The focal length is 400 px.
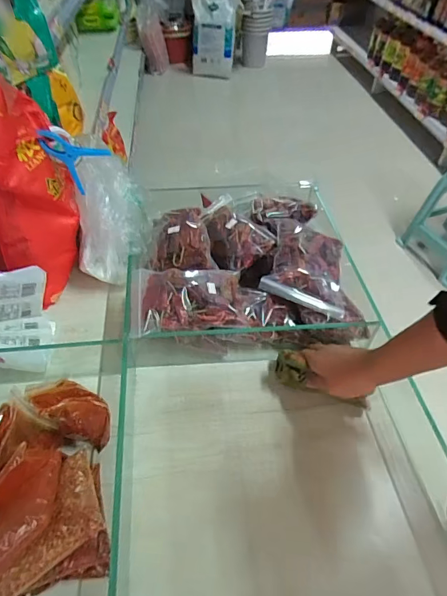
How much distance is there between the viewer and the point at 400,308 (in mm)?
2415

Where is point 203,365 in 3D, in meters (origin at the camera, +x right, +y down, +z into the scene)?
(-0.032, 0.111, 0.647)

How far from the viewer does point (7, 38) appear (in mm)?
725

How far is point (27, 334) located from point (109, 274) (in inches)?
6.98

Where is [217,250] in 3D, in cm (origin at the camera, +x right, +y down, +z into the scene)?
(-1.1, -8.7, 73.1)

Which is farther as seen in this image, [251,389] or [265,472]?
[251,389]

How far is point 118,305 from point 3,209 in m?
0.244

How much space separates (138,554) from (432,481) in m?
0.628

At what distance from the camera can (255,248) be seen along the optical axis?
0.717 m

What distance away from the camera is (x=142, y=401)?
0.600m

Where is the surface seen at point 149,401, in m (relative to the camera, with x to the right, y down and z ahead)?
(-0.112, 0.157, 0.599)

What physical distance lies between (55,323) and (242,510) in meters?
0.436

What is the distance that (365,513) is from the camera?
502 mm

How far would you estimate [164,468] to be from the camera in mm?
531

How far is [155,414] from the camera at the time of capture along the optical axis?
58.6cm

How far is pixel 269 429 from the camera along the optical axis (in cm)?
57.4

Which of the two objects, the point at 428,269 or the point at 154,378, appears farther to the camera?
the point at 428,269

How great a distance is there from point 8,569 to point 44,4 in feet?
5.546

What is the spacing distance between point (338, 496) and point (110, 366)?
0.384m

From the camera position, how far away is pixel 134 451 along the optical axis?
54.4cm

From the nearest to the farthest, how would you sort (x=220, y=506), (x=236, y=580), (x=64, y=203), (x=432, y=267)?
(x=236, y=580) → (x=220, y=506) → (x=64, y=203) → (x=432, y=267)

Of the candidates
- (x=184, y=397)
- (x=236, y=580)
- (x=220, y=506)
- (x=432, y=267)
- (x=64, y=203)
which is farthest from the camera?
(x=432, y=267)

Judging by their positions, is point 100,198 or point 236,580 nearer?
point 236,580
